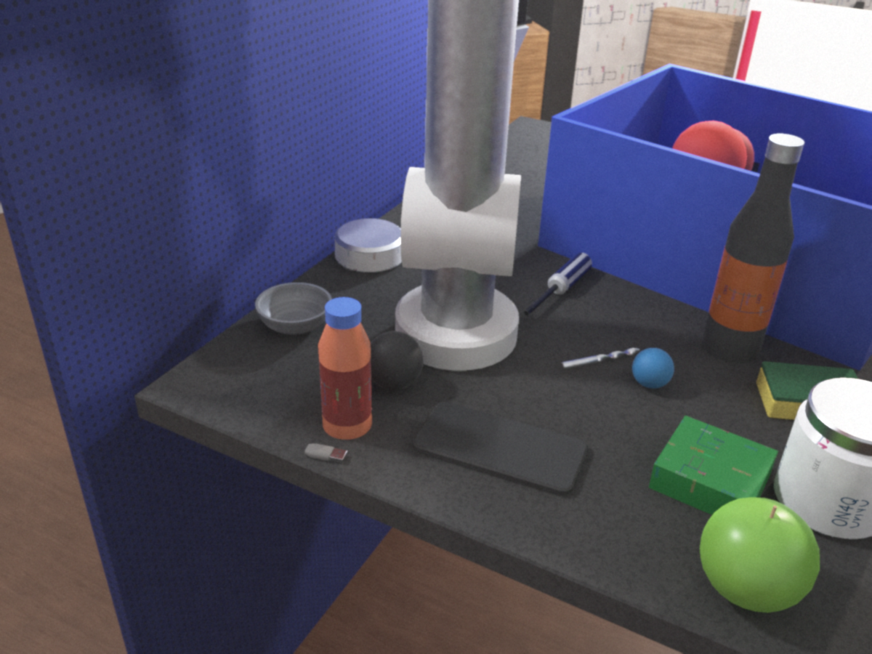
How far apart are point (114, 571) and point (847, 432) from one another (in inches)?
31.57

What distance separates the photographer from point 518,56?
1.799 meters

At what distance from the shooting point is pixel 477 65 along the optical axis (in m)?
0.695

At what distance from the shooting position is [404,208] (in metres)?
0.776

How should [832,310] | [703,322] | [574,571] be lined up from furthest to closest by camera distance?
1. [703,322]
2. [832,310]
3. [574,571]

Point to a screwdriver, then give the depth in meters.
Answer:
(564, 278), 0.962 meters

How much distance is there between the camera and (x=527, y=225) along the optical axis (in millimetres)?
1122

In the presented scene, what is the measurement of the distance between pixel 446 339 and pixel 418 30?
624 mm

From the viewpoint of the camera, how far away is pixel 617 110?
1.089 meters

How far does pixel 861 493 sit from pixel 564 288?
406mm

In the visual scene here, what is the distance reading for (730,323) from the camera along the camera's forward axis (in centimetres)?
85.0

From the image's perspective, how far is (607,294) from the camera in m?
0.979

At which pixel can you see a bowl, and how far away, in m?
[293,307], 0.923 m

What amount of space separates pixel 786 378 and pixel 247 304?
25.15 inches

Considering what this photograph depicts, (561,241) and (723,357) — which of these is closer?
(723,357)

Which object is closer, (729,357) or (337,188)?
(729,357)

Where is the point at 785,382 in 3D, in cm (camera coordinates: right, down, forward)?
(33.4, 5.3, 80.0)

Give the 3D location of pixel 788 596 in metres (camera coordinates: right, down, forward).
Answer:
(0.242, 0.184, 0.575)

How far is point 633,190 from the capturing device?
95.1 centimetres
